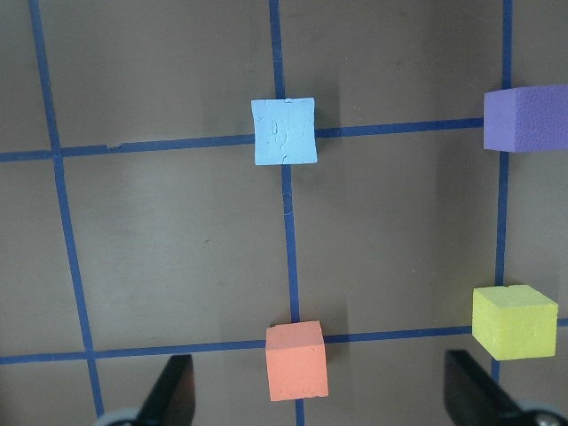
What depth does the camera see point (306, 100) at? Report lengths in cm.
38 cm
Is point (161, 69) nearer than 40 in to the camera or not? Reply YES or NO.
YES
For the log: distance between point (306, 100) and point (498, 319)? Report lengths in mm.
296 mm
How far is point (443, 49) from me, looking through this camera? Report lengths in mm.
427 mm
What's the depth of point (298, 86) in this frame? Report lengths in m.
0.43 m
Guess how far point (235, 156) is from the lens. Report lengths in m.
0.45 m
